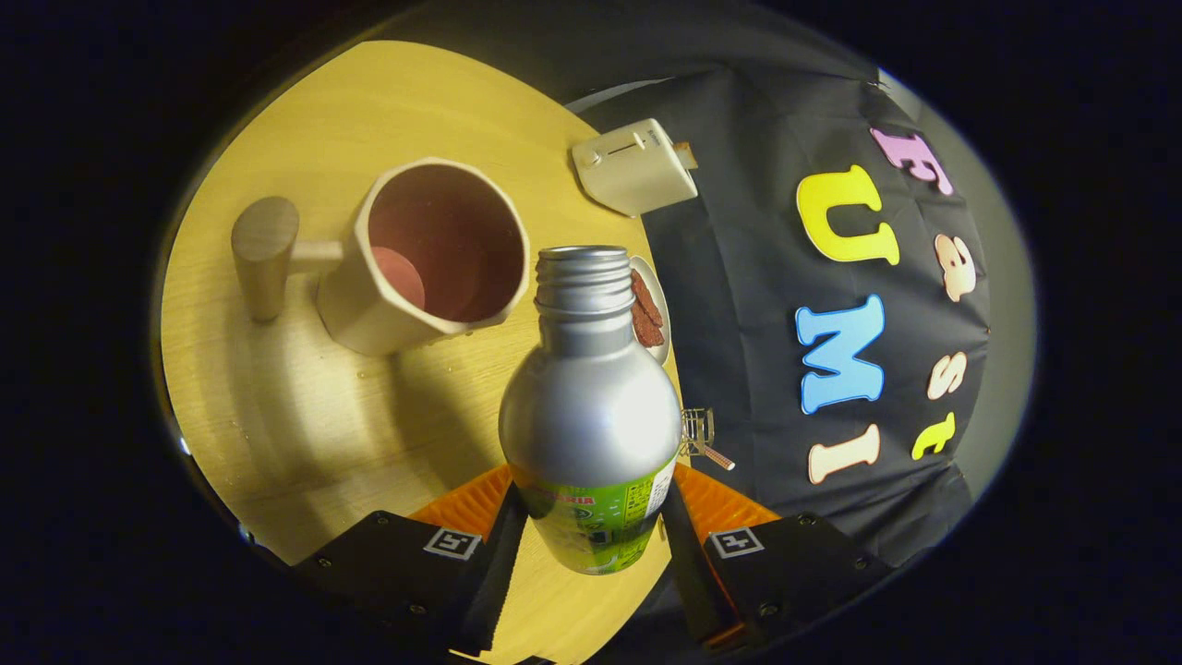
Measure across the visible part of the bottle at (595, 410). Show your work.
Physical size ~ 5.8 cm
Edge pixels: (500, 410), (680, 410)
Size in the image = 680 - 500 = 180 px
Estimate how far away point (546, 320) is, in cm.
8.4
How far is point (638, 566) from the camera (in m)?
0.38
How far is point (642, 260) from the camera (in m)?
0.58
